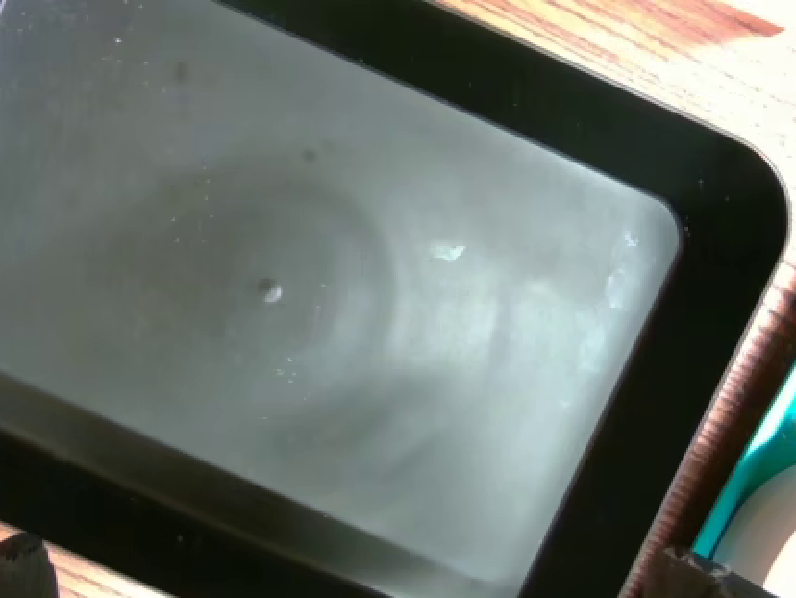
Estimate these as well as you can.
Determine whether the black tray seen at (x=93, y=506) is positioned to the right of the gripper in the frame. True or false?
Answer: false
Forward gap along the approach axis between gripper tips and the black tray? Use a full sentence.
Answer: The approach depth from the fingertips to the black tray is about 93 mm.
